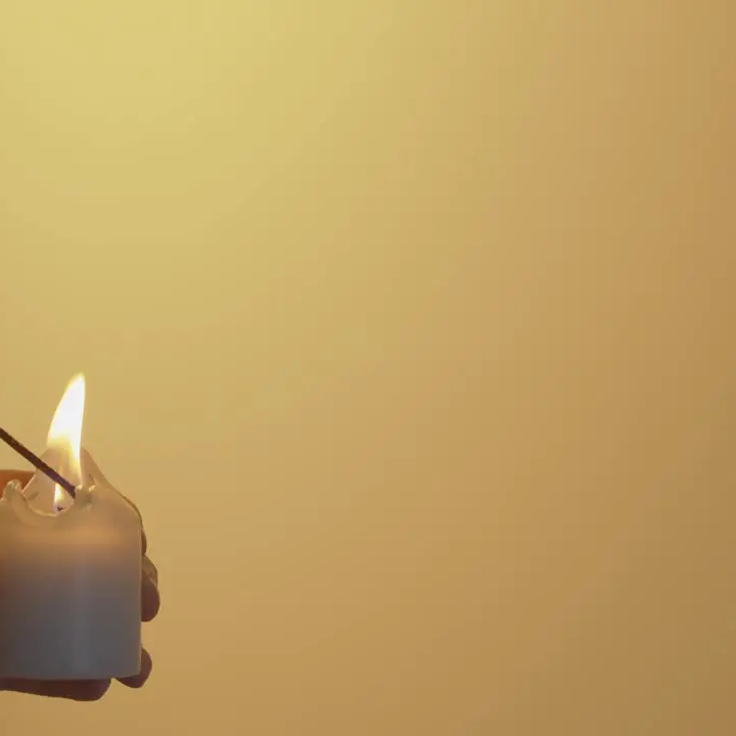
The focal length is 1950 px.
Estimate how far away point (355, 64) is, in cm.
89.5
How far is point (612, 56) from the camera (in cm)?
80.1
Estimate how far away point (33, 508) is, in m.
0.677
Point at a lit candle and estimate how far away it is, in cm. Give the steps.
Pixel: (64, 567)
Opposite edges: (61, 677), (78, 376)
Size in pixels = √((78 − 61)² + (677 − 376)²) = 301 px
True size ≈ 10.3 cm
Depth = focal length × true size ÷ size in pixels = 1950 × 10.3 ÷ 301 = 66.7 cm
